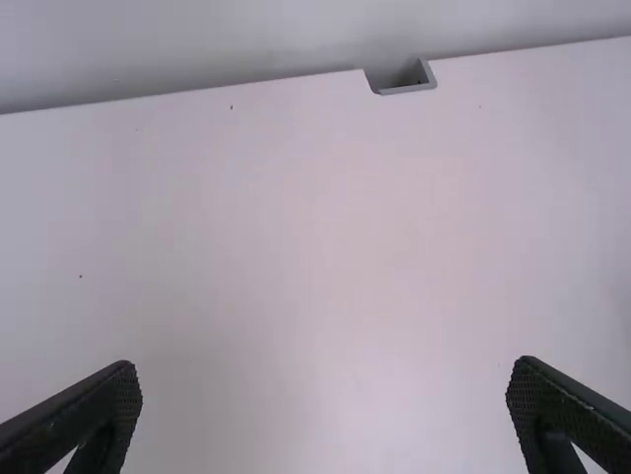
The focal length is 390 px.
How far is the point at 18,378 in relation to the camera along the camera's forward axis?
0.23 meters

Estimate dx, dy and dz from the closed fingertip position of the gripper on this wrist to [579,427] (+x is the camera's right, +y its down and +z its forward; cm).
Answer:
(4.6, 0.0, -2.5)

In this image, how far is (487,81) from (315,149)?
196 mm

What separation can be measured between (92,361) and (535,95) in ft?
1.45

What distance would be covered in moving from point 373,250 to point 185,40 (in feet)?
0.71

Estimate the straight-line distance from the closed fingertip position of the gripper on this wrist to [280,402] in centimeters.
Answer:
17.1

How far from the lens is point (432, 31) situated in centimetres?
36.1

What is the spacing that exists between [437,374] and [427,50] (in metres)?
0.31

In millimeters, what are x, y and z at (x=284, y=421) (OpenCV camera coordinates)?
(-25, 115, 244)

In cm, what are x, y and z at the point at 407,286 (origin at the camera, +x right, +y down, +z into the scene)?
(6.3, 3.5, 28.9)

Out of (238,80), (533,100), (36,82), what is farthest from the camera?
(533,100)

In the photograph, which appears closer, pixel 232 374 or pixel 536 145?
pixel 232 374

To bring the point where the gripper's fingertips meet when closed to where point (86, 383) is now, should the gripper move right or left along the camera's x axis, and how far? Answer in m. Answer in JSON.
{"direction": "left", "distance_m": 0.049}

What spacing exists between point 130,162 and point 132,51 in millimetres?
87

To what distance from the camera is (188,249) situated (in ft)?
0.88

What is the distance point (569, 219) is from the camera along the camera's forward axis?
33.8 centimetres

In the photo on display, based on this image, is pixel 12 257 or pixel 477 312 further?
pixel 477 312

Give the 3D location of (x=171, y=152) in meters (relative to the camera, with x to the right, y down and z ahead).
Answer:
(-0.116, -0.067, 0.290)

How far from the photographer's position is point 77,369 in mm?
233

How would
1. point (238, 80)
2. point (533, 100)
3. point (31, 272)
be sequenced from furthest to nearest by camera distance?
point (533, 100)
point (238, 80)
point (31, 272)

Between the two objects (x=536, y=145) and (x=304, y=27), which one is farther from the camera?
(x=536, y=145)

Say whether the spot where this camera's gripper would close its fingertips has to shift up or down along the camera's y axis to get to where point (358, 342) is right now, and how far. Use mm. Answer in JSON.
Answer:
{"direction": "down", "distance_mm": 36}

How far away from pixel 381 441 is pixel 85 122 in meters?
0.31

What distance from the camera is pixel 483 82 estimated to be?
0.37m

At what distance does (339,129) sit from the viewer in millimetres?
325

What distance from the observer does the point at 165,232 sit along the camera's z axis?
0.885 ft

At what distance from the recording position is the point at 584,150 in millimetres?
368
